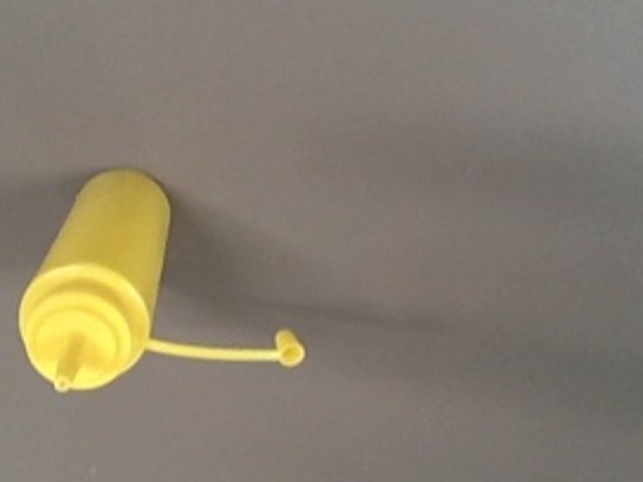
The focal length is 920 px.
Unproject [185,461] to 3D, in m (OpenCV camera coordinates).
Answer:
(-0.077, 0.124, 0.505)

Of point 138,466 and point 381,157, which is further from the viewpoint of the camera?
point 138,466

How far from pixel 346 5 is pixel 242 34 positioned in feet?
0.162

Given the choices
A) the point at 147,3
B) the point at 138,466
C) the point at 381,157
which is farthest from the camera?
the point at 138,466

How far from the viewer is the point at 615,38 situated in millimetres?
438

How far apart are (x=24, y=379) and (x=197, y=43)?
0.669ft

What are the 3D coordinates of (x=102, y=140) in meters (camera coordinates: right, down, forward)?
(-0.107, -0.049, 0.440)

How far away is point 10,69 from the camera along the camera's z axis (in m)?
0.426

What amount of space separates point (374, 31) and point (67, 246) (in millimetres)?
178

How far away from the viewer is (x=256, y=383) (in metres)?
0.491

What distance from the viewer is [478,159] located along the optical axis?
45.4 centimetres

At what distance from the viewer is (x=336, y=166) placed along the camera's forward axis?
1.480 ft

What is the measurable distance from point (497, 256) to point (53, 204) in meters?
0.226

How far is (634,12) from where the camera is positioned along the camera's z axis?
17.12 inches

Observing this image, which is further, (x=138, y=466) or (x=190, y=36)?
(x=138, y=466)

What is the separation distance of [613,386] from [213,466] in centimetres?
22.1

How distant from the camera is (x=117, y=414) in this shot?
49.3cm

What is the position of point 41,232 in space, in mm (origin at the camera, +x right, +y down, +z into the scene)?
(-143, -4, 455)

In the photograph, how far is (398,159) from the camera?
1.481ft

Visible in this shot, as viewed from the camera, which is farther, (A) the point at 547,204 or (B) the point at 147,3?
(A) the point at 547,204

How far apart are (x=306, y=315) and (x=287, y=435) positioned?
2.90 inches

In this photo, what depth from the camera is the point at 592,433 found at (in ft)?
1.677

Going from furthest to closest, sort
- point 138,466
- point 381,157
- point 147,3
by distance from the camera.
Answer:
point 138,466
point 381,157
point 147,3
